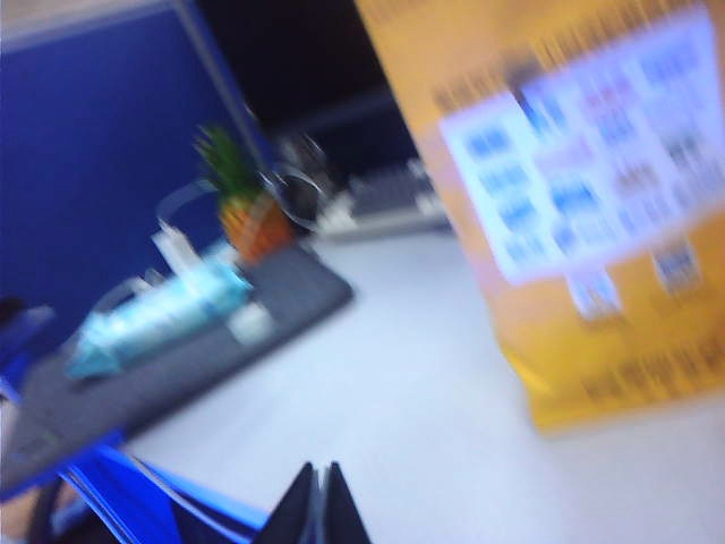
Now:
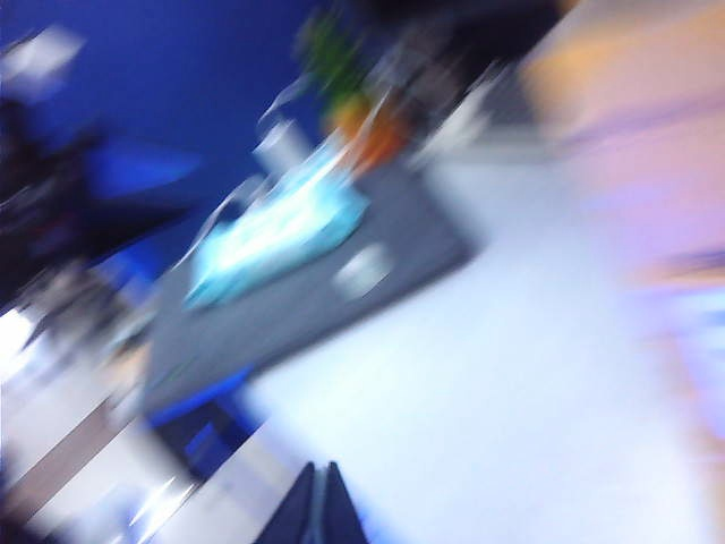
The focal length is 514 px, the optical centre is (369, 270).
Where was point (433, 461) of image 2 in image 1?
[315, 444]
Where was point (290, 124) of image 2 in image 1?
[182, 231]
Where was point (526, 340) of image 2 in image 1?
[392, 346]
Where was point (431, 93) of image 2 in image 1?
[310, 201]
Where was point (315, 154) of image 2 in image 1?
[205, 258]
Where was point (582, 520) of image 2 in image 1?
[441, 444]
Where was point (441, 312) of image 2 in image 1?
[322, 344]
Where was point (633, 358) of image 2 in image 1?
[473, 338]
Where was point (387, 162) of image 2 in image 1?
[273, 254]
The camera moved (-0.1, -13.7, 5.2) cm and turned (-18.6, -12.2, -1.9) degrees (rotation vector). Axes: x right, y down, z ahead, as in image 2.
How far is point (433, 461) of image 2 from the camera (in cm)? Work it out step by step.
In image 1: (315, 444)
Lens distortion: small
Without the rotation = (315, 444) rotated by (18.6, 12.2, 1.9) degrees = (423, 270)
Disparity in y = 270 - 461 = -191 px
Pixels from centre = 270 - 270 = 0 px
Depth = (focal length * move down - pixels from centre * move ahead) / disparity = (514 * (-13.7) - 0 * 5.2) / (-191) = (-7041.8 - 0) / (-191) = -7041.8 / (-191) = 36.9 cm
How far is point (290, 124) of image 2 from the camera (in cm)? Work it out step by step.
In image 1: (182, 231)
Lens distortion: small
Without the rotation = (182, 231) rotated by (18.6, 12.2, 1.9) degrees = (294, 54)
Disparity in y = 54 - 124 = -70 px
Pixels from centre = 54 - 270 = -216 px
Depth = (focal length * move down - pixels from centre * move ahead) / disparity = (514 * (-13.7) - (-216) * 5.2) / (-70) = (-7041.8 - (-1123.2)) / (-70) = -5918.6 / (-70) = 84.6 cm
